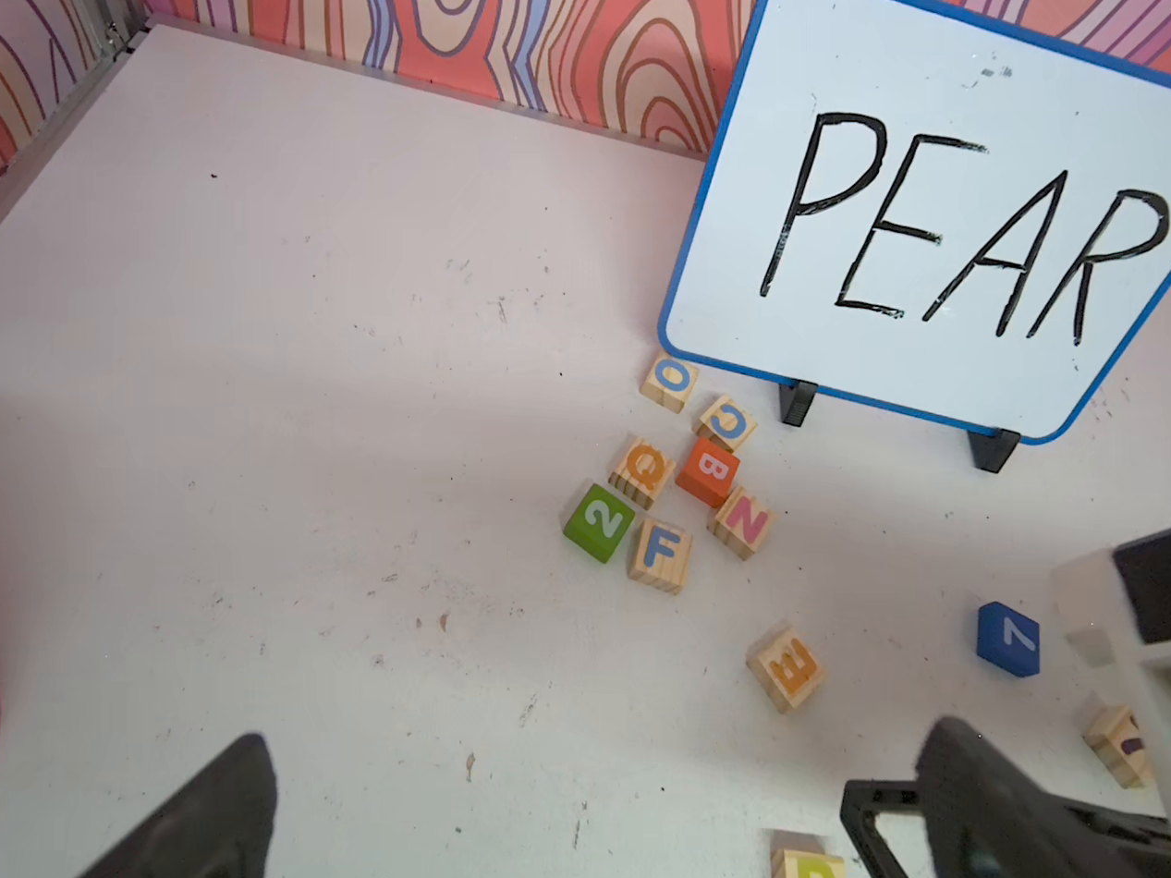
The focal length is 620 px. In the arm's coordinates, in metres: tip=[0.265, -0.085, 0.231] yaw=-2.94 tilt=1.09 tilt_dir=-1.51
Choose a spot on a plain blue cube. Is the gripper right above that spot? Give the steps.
Plain blue cube: pixel (1004, 627)
Where the gripper would land: (448, 838)
Offset right in the image ≈ 0.314 m
Offset up in the image ≈ 0.100 m
Image right, in the arm's axes = (cos(yaw), sin(yaw)) = (cos(-2.94), sin(-2.94)) = (-0.980, -0.200)
Image up, in the arm's axes = (-sin(yaw), cos(yaw)) = (0.200, -0.980)
Move = offset right × image right + offset up × image up = 0.314 × (-0.980, -0.200) + 0.100 × (0.200, -0.980) = (-0.288, -0.161) m
Target = tip + move = (0.265, -0.085) + (-0.288, -0.161) = (-0.023, -0.246) m
Length of the move = √((-0.288)² + (-0.161)²) = 0.330 m
Lined up (within 0.02 m)? 0.330 ≥ 0.02, so no
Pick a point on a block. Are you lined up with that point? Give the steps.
Block: pixel (603, 515)
Where the gripper would land: (448, 838)
Offset right in the image ≈ 0.069 m
Offset up in the image ≈ 0.143 m
Image right, in the arm's axes = (cos(yaw), sin(yaw)) = (cos(-2.94), sin(-2.94)) = (-0.980, -0.200)
Image up, in the arm's axes = (-sin(yaw), cos(yaw)) = (0.200, -0.980)
Move = offset right × image right + offset up × image up = 0.069 × (-0.980, -0.200) + 0.143 × (0.200, -0.980) = (-0.039, -0.154) m
Target = tip + move = (0.265, -0.085) + (-0.039, -0.154) = (0.226, -0.239) m
Length of the move = √((-0.039)² + (-0.154)²) = 0.159 m
Lined up (within 0.02 m)? 0.159 ≥ 0.02, so no
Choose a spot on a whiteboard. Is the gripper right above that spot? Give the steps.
Whiteboard: pixel (967, 188)
Where the gripper would land: (448, 838)
Offset right in the image ≈ 0.253 m
Offset up in the image ≈ 0.295 m
Image right, in the arm's axes = (cos(yaw), sin(yaw)) = (cos(-2.94), sin(-2.94)) = (-0.980, -0.200)
Image up, in the arm's axes = (-sin(yaw), cos(yaw)) = (0.200, -0.980)
Move = offset right × image right + offset up × image up = 0.253 × (-0.980, -0.200) + 0.295 × (0.200, -0.980) = (-0.189, -0.340) m
Target = tip + move = (0.265, -0.085) + (-0.189, -0.340) = (0.076, -0.425) m
Length of the move = √((-0.189)² + (-0.340)²) = 0.389 m
Lined up (within 0.02 m)? 0.389 ≥ 0.02, so no
